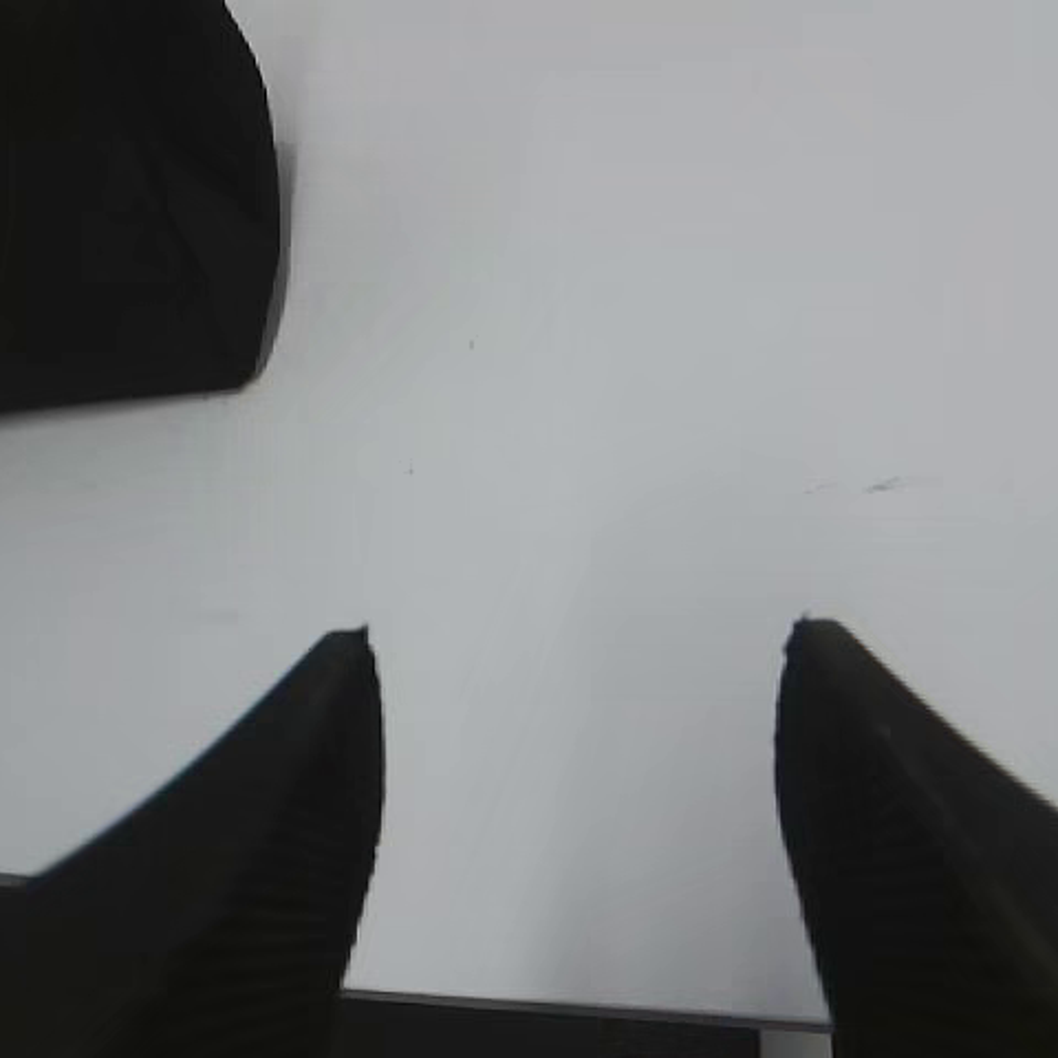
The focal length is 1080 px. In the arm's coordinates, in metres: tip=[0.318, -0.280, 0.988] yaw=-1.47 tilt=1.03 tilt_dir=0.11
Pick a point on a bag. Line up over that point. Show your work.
Bag: pixel (95, 199)
Going straight down, the gripper lands at: (594, 1026)
Error right in the picture ≈ -0.161 m
Error up in the picture ≈ 0.239 m
Picture right, in the arm's axes = (cos(yaw), sin(yaw)) = (cos(-1.47), sin(-1.47)) = (0.101, -0.995)
Picture up, in the arm's axes = (-sin(yaw), cos(yaw)) = (0.995, 0.101)
Move = error right × picture right + error up × picture up = -0.161 × (0.101, -0.995) + 0.239 × (0.995, 0.101) = (0.222, 0.184) m
Target = tip + move = (0.318, -0.280) + (0.222, 0.184) = (0.540, -0.096) m
Distance to move = √(0.222² + 0.184²) = 0.288 m
Lined up before the move (within 0.02 m)? 0.288 ≥ 0.02, so no
